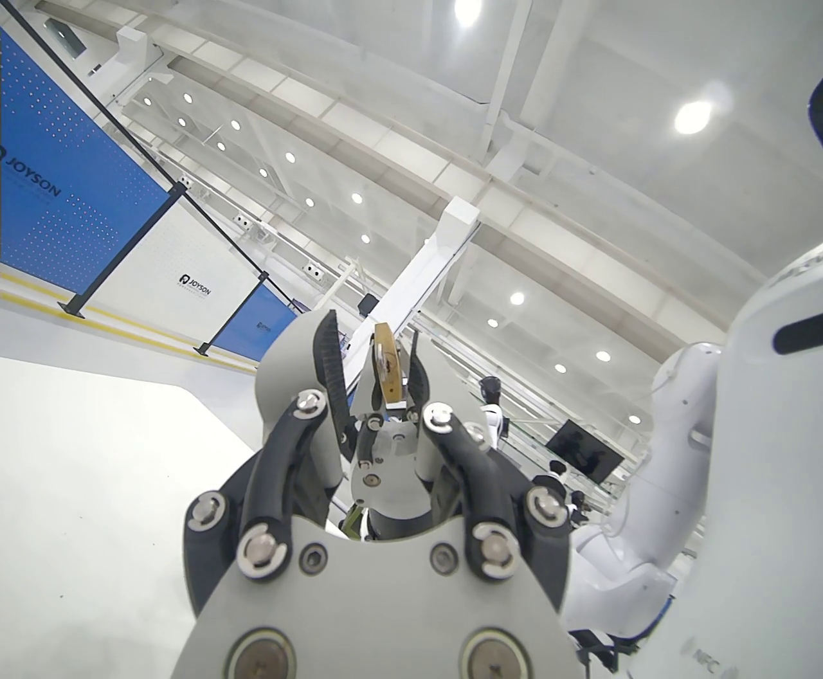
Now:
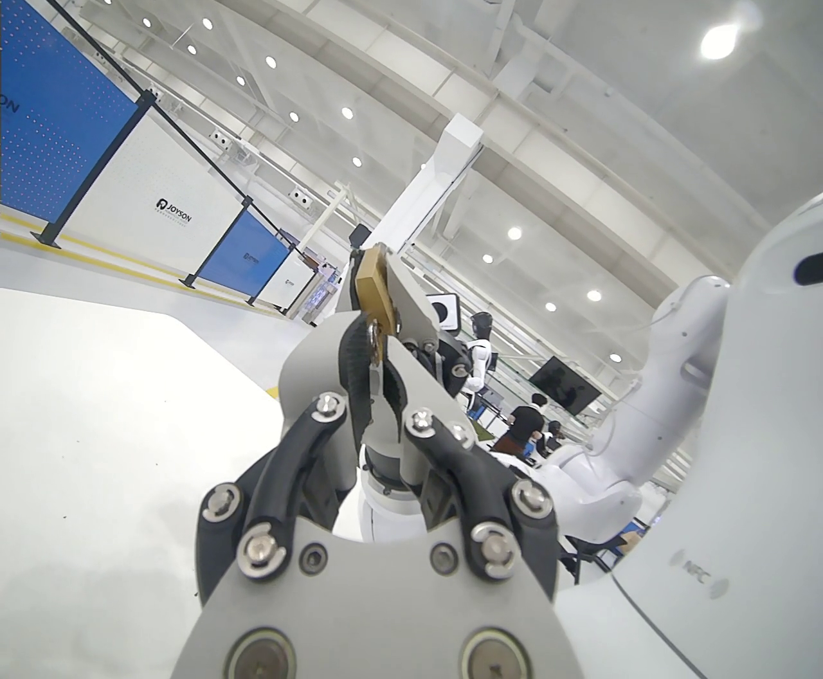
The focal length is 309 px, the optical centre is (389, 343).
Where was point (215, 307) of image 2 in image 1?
[226, 374]
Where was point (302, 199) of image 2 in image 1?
[315, 272]
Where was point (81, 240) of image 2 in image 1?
[104, 311]
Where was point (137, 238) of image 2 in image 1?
[159, 309]
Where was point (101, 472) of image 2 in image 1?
[99, 550]
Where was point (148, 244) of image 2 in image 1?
[168, 315]
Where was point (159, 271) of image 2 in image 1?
[176, 339]
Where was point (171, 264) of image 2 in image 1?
[187, 333]
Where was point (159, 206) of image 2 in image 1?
[182, 280]
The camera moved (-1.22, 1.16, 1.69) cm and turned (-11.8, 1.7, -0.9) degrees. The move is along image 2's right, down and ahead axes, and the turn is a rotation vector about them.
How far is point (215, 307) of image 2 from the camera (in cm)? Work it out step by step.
In image 1: (226, 374)
Lens distortion: small
Without the rotation = (226, 374) rotated by (11.8, -1.7, 0.9) degrees = (214, 307)
Parallax in x = 214 - 215 = -1 px, too small to triangulate
Depth: about 319.5 cm
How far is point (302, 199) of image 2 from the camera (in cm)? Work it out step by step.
In image 1: (315, 272)
Lens distortion: small
Without the rotation = (315, 272) rotated by (11.8, -1.7, 0.9) degrees = (301, 198)
Parallax in x = 301 - 302 = -1 px, too small to triangulate
Depth: about 592.1 cm
